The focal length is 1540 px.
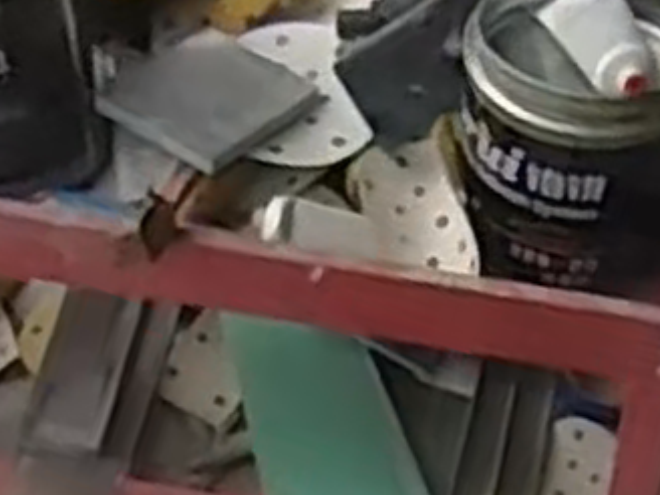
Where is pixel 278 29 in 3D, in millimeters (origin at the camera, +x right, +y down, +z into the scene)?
(-37, -158, 1146)

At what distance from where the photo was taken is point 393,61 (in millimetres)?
1050

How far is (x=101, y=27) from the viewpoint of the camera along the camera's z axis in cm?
114.6

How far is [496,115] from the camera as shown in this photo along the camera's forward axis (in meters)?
0.930

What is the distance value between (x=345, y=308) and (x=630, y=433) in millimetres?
206

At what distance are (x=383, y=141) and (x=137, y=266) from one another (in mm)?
197

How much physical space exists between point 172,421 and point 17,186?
0.319 m

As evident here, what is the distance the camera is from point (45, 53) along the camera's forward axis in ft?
3.335

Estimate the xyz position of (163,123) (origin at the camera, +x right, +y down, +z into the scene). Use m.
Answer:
(-0.107, -0.080, 1.017)

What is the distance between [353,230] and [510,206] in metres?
0.108

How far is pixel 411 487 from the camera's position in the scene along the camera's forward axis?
3.847ft

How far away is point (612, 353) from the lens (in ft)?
3.120

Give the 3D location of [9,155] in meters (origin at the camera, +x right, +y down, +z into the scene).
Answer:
(-0.211, -0.060, 1.039)

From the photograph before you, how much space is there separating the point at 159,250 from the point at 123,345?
0.371 metres

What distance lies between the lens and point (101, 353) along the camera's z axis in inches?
52.48

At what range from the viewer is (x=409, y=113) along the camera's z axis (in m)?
1.055

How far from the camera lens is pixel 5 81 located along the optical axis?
100.5 centimetres
